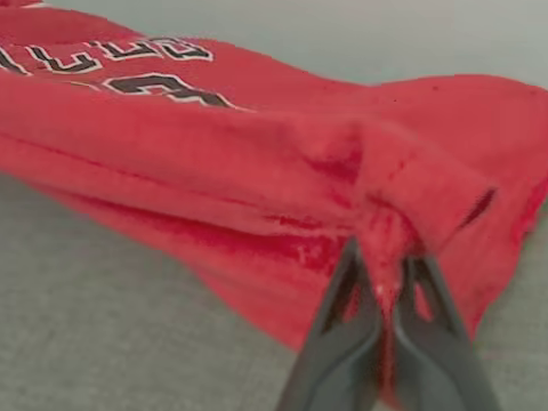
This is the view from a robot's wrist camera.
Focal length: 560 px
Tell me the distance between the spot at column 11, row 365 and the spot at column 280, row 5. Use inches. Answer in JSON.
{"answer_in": 12}
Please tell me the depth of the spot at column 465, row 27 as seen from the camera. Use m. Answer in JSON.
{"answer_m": 0.37}
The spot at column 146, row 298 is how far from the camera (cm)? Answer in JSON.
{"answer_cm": 23}
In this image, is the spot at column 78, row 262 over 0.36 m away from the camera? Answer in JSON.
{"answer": false}
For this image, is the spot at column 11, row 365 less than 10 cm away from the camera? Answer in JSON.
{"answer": false}
